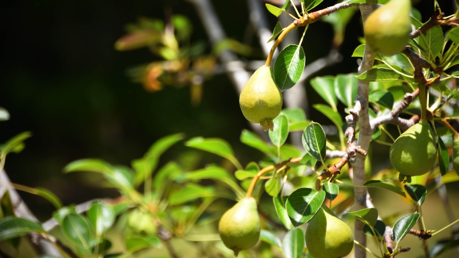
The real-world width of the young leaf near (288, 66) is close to 1.1 inches.
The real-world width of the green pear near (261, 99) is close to 1.5 inches.
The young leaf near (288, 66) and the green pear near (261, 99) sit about 1.9 inches from each other.
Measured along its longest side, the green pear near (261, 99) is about 2.3 inches.
